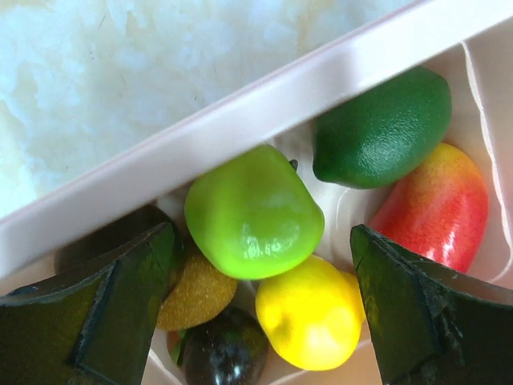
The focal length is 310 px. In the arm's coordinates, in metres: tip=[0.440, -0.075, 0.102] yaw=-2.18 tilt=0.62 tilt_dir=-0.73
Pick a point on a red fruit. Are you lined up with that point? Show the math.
Red fruit: pixel (434, 214)
Going straight down, the gripper lands at: (262, 233)
Gap right in the picture ≈ 0.101 m
Gap up in the picture ≈ -0.004 m
Picture right, in the arm's axes = (cos(yaw), sin(yaw)) = (cos(-2.18), sin(-2.18)) = (-0.572, -0.820)
Picture up, in the arm's axes = (-sin(yaw), cos(yaw)) = (0.820, -0.572)
Move = gap right × picture right + gap up × picture up = 0.101 × (-0.572, -0.820) + (-0.004) × (0.820, -0.572) = (-0.061, -0.081) m
Goal = tip + move = (0.440, -0.075) + (-0.061, -0.081) = (0.379, -0.156) m
Length of the move = √((-0.061)² + (-0.081)²) = 0.101 m
Lined up (within 0.02 m)? 0.101 ≥ 0.02, so no
